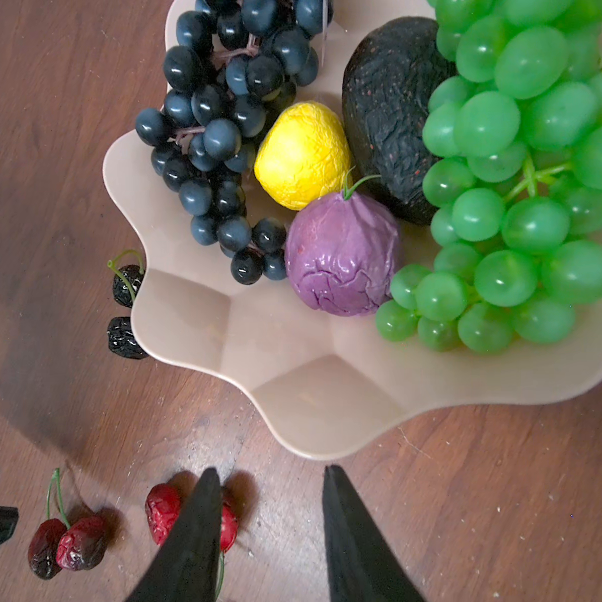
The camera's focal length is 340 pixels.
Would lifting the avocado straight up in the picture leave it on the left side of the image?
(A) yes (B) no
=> B
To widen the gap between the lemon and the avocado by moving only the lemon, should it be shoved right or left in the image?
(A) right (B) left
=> B
